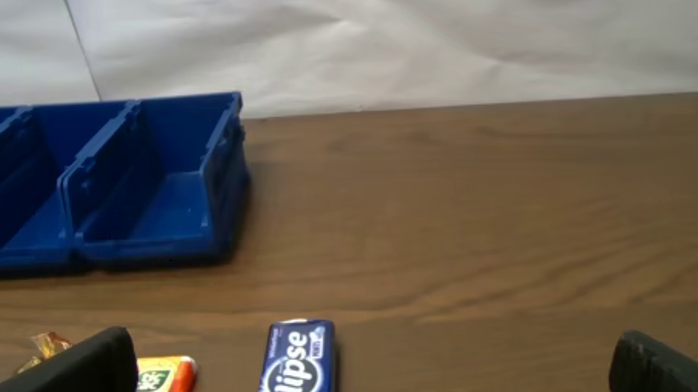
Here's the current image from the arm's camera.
Which direction of camera yaw, left or right, would bring the blue tray seen at [71, 196] closer to the middle of the image? Answer in JSON.
Answer:
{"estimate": "left"}
Hooking the blue tray seen at [71, 196] and towing it rightward across the picture would take it which way, toward the centre or away from the centre? Answer in JSON.
Answer:
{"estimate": "toward the centre"}
